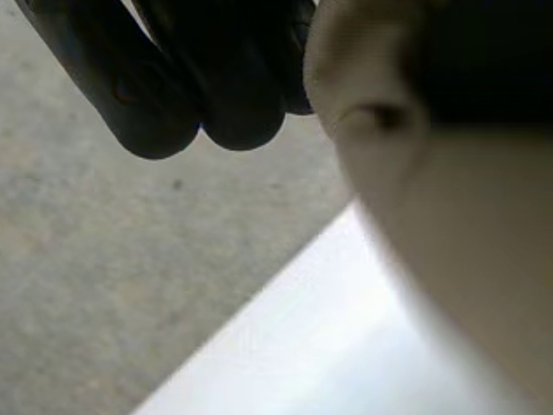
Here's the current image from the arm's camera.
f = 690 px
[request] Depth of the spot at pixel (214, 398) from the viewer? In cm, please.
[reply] 42.3 centimeters
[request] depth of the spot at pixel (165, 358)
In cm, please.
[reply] 51.5 centimeters
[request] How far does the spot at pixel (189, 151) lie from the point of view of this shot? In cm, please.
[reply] 49.8 centimeters
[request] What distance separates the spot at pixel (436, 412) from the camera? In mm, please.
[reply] 276 millimeters
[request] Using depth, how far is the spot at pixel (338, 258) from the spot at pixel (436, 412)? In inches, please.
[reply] 7.7 inches
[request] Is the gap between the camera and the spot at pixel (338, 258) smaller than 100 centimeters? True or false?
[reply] true
